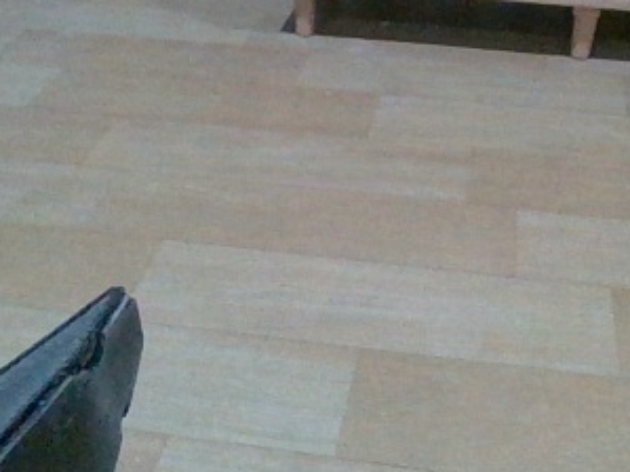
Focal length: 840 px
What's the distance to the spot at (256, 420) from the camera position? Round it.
0.76 meters
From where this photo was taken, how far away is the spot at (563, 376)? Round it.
0.78 meters
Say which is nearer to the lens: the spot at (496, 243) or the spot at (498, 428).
the spot at (498, 428)
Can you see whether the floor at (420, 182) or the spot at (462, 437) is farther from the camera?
the floor at (420, 182)
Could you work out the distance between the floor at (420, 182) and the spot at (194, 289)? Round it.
0.30 meters
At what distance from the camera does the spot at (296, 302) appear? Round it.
0.87 meters
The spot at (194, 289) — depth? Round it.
0.89 meters
